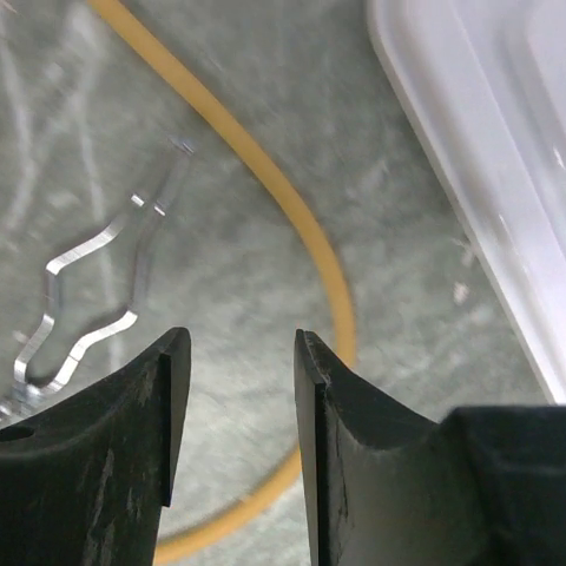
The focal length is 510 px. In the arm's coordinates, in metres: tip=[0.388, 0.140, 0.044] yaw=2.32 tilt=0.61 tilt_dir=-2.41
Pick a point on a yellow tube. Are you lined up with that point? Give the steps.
Yellow tube: at (198, 537)
Where the gripper would land if lowered vertically: (245, 305)
Offset right in the picture: about -0.020 m
Offset up in the picture: about -0.101 m
Picture right, in the arm's axes = (cos(yaw), sin(yaw)) = (cos(2.32), sin(2.32)) = (-0.681, 0.732)
Picture up, in the arm's axes = (-sin(yaw), cos(yaw)) = (-0.732, -0.681)
Move = offset right * picture right + offset up * picture up = -0.020 * (-0.681, 0.732) + (-0.101) * (-0.732, -0.681) = (0.088, 0.054) m
New position = tip + move = (0.388, 0.140) + (0.088, 0.054) = (0.476, 0.194) m
Distance to move = sqrt(0.088^2 + 0.054^2) = 0.103 m
Lined up (within 0.02 m)? 0.103 >= 0.02, so no
